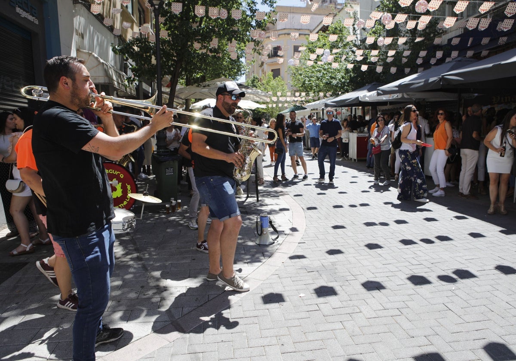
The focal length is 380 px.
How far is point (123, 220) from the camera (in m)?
3.588
